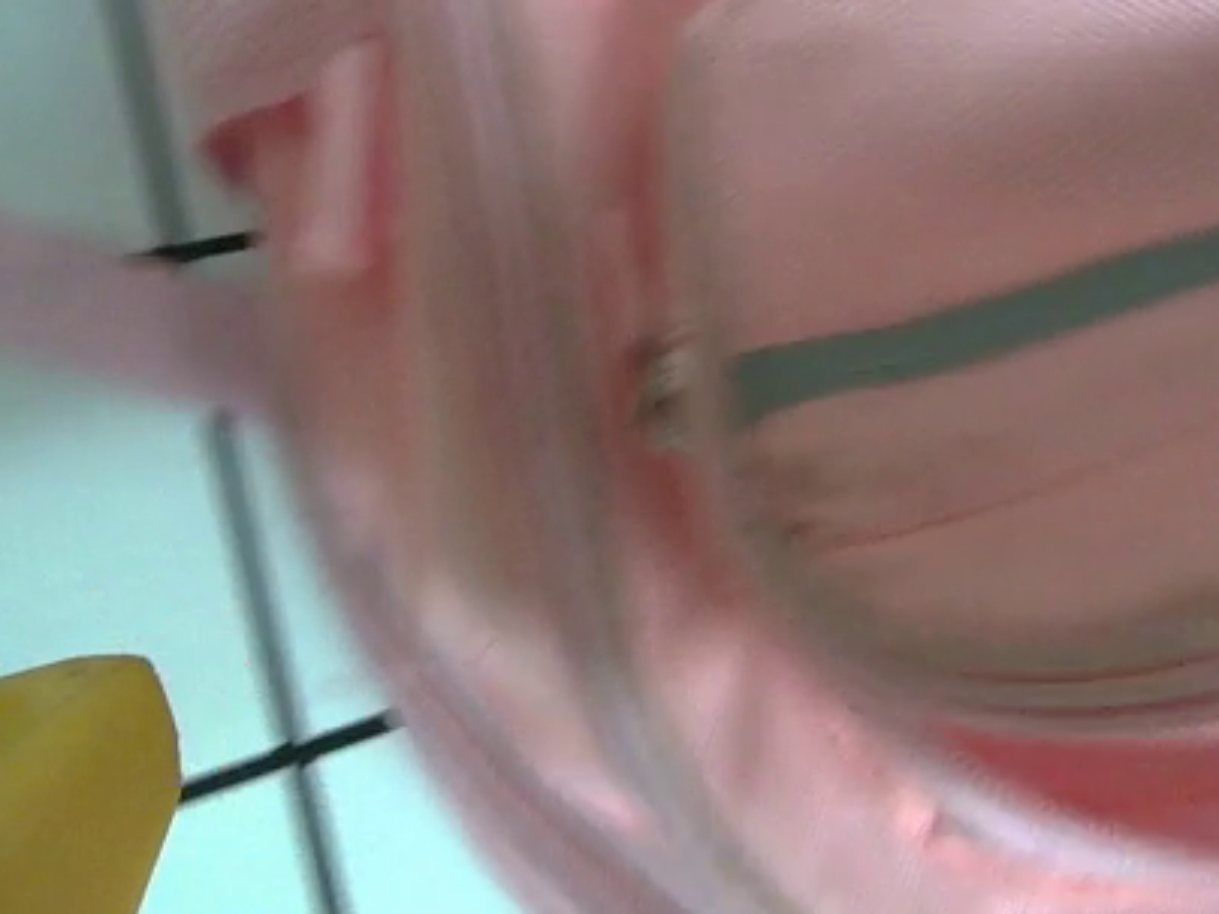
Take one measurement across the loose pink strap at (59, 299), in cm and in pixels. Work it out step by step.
Real size ≈ 2.6 cm
Edges: (40, 364), (78, 237)
Size in pixels = √((78 - 40)² + (364 - 237)²) = 133 px
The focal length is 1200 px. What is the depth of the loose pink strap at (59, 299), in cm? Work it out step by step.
Depth = focal length × real size / size in pixels = 1200 × 2.6 / 133 = 23.5 cm
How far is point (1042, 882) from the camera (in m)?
0.156
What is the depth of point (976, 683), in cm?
14.4
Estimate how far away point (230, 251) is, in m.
0.241
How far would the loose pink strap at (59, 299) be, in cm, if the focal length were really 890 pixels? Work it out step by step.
Depth = focal length × real size / size in pixels = 890 × 2.6 / 133 = 17.4 cm
